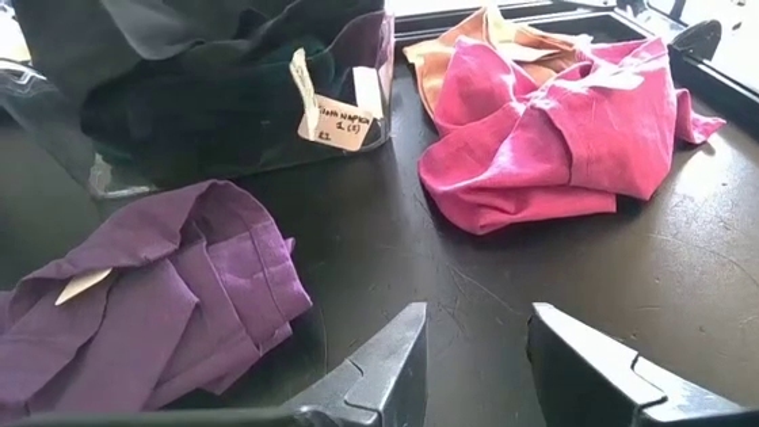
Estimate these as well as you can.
Could you work out the full three-part move from my fingertips to the magenta towel located at (556,129)?
2.4 in right / 1.1 in up / 7.4 in forward
Relative to the gripper, how far over to the left or right is the purple towel located at (149,292)?
5.8 in left
If we only count the gripper's forward direction, how far is the purple towel located at (149,292) from the fingertips?
3.4 in
